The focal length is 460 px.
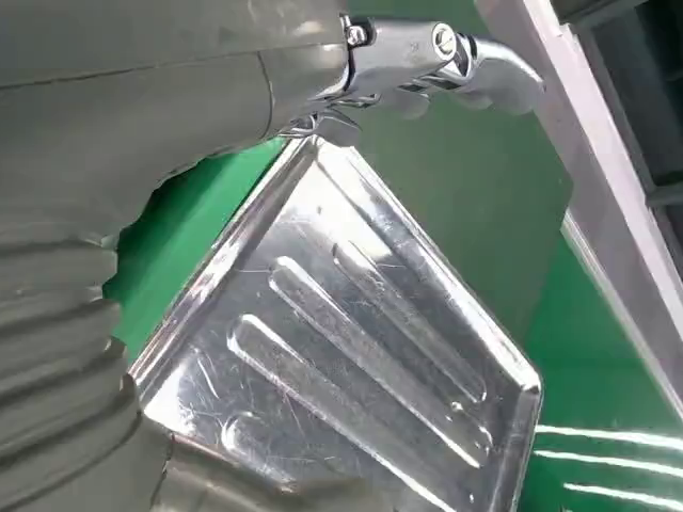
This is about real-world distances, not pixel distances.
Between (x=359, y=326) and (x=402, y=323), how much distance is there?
40mm

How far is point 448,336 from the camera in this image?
13.78 inches

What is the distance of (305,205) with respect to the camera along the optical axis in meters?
0.287

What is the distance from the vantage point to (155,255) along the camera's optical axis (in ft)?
0.650

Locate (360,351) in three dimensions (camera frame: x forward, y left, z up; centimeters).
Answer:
(30.0, -1.2, -6.3)

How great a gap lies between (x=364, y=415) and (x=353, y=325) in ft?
0.189

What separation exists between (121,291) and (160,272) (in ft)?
0.056

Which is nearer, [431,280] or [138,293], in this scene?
[138,293]

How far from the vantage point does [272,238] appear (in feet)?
0.877

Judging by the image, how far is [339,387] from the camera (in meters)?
0.284

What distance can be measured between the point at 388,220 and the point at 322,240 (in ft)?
0.179

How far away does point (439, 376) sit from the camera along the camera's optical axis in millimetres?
340

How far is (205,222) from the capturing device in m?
0.211

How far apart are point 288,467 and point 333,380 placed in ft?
0.184

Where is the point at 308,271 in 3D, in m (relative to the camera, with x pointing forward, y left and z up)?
(0.282, 0.020, -0.010)

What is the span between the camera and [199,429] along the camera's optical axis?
223 millimetres

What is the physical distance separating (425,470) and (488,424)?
0.074 metres

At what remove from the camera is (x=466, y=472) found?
1.125ft

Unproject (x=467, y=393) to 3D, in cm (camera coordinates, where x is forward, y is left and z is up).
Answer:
(35.5, -9.9, -10.8)
